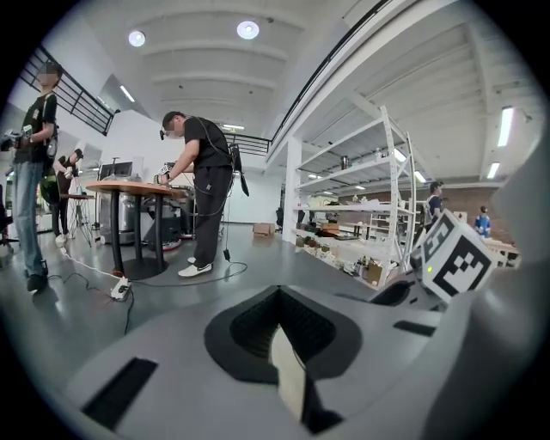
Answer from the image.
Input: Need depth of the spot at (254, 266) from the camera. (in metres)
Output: 1.38 metres
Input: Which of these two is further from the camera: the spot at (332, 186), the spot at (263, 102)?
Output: the spot at (263, 102)
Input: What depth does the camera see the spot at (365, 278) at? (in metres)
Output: 1.31 metres
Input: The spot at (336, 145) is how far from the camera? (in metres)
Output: 1.47 metres
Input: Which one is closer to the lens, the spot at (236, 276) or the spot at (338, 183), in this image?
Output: the spot at (236, 276)
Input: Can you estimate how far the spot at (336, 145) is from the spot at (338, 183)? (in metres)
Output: 0.62 metres
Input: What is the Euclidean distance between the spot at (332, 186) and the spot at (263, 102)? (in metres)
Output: 5.45 metres
